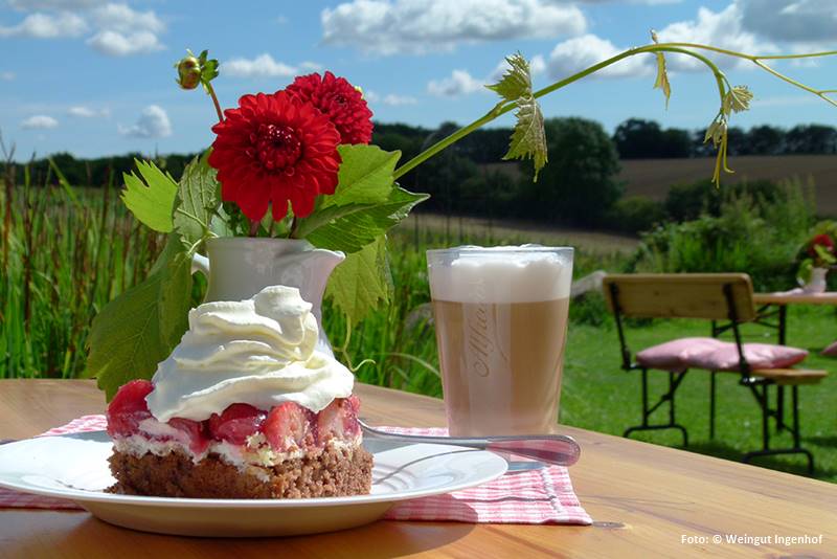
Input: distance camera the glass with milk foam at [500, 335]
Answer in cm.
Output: Approx. 80.4 centimeters
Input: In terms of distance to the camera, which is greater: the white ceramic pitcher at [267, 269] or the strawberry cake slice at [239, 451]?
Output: The white ceramic pitcher
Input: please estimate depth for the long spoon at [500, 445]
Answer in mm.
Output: Approx. 753 millimeters
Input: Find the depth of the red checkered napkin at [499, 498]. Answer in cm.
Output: Approx. 74.2 centimeters
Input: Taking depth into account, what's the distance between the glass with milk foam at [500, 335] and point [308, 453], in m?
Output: Approx. 0.169 meters
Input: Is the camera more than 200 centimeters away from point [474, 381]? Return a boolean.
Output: False
